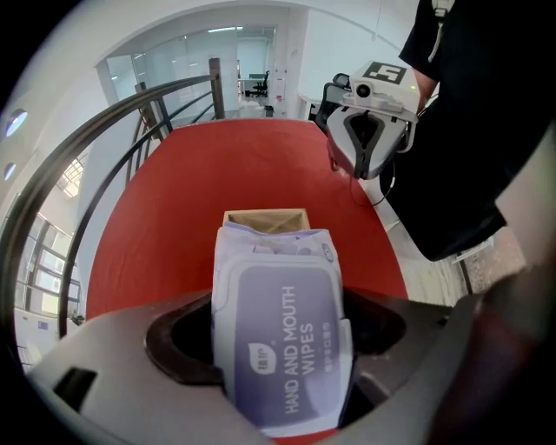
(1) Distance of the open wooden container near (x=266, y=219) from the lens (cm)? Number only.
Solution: 19.4
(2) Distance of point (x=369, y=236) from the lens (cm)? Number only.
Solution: 27.1
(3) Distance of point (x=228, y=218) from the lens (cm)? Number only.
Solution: 18.0
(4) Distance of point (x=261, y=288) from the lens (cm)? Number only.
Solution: 8.3
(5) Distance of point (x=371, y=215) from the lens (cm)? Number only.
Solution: 30.4
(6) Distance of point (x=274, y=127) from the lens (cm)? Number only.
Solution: 52.5
